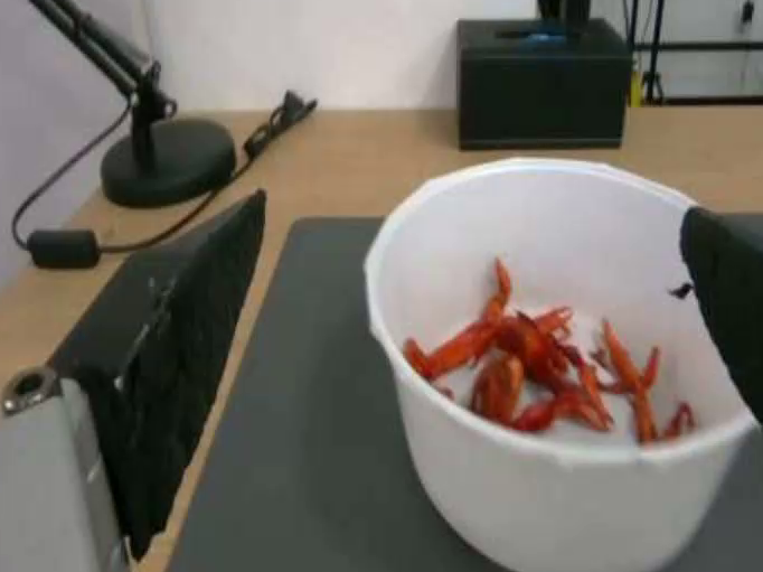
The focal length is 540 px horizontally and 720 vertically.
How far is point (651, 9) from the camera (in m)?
2.829
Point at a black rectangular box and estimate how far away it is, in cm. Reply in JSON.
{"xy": [539, 85], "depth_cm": 62.7}
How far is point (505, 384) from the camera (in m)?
0.341
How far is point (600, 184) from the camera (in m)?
0.392
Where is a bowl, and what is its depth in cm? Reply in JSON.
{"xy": [570, 502], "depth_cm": 23.5}
